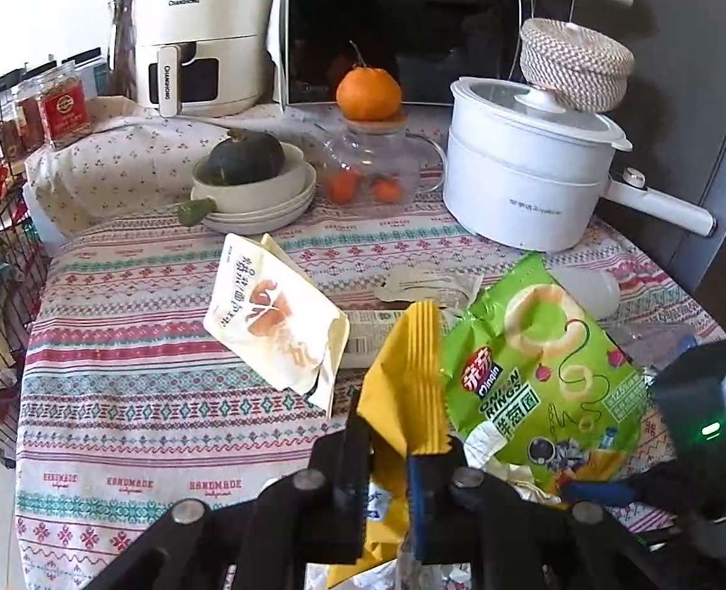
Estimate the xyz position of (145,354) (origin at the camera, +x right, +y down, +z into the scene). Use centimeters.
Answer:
(-20.6, 5.4, 32.4)

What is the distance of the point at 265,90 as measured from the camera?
0.610m

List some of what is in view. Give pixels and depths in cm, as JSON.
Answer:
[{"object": "air fryer", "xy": [201, 52], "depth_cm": 48.7}, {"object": "patterned tablecloth", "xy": [150, 414], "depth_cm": 27.8}, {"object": "white electric pot", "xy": [531, 173], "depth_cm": 38.6}, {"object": "squash", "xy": [252, 179], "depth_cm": 44.2}, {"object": "microwave", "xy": [416, 33], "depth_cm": 46.1}, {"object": "cream snack bag", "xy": [277, 319], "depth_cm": 30.1}]

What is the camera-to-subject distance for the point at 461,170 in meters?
0.451

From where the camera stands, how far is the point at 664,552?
0.098 metres

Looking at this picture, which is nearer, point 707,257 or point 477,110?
point 477,110

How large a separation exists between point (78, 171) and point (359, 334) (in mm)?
563

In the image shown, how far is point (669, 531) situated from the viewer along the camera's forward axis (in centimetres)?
10.9

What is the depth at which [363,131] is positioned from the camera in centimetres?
45.8

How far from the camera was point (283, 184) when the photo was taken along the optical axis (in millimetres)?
441

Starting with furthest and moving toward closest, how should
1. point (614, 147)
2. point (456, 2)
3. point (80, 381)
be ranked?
point (456, 2)
point (614, 147)
point (80, 381)

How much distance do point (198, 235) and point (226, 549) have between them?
1.533 ft

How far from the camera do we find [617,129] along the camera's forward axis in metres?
0.379

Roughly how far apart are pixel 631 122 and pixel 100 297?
887 mm

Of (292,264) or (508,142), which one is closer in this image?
(292,264)

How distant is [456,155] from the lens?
0.450m

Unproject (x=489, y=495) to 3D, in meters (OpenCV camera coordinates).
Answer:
(0.025, 0.040, 0.068)

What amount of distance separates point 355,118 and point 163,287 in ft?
0.981
